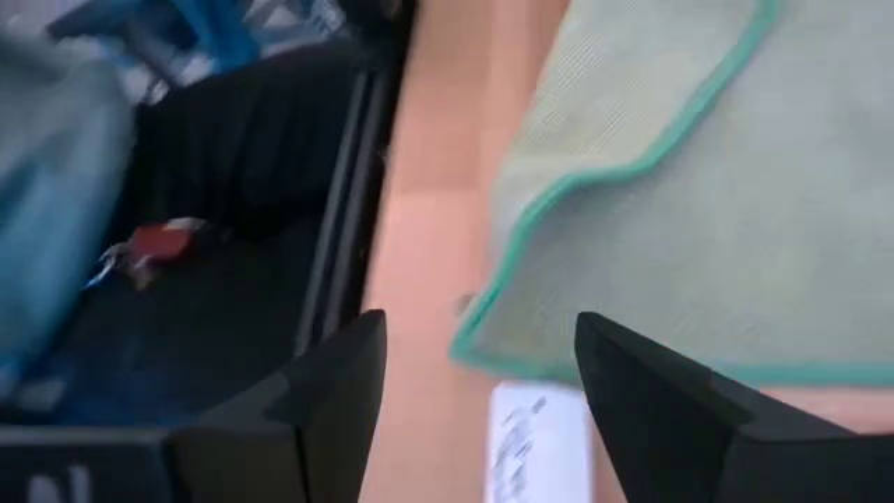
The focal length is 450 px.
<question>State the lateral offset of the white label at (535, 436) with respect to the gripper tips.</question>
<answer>2.1 cm to the right</answer>
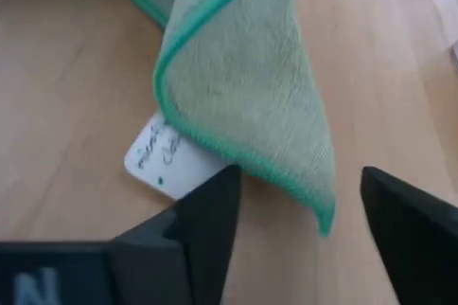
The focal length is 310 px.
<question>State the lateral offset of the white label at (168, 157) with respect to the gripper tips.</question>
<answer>4.4 cm to the left</answer>
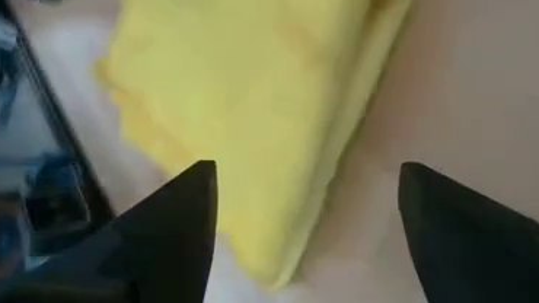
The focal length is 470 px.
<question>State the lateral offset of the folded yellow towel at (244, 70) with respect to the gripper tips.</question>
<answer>2.2 cm to the left</answer>
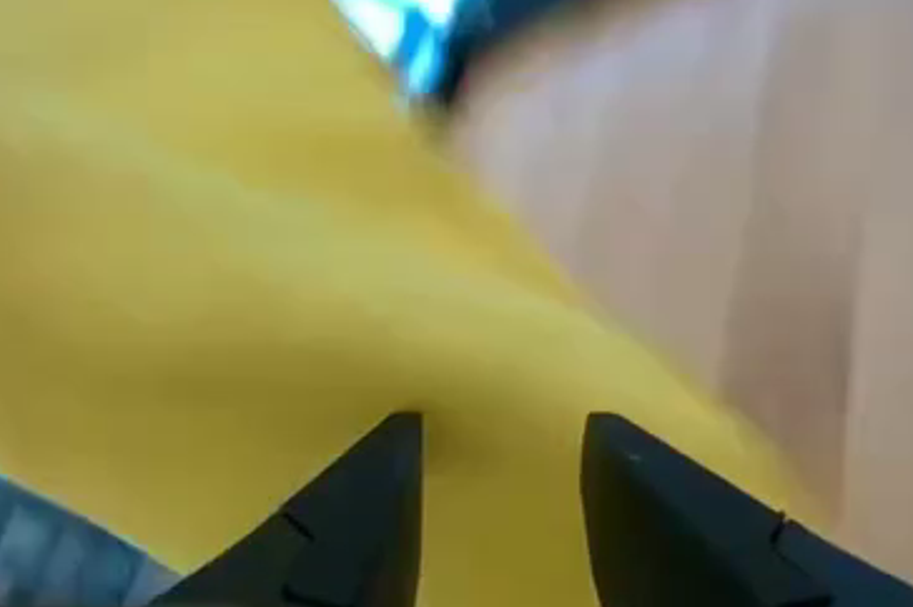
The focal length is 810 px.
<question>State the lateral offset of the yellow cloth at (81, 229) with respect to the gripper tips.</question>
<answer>6.5 cm to the left</answer>
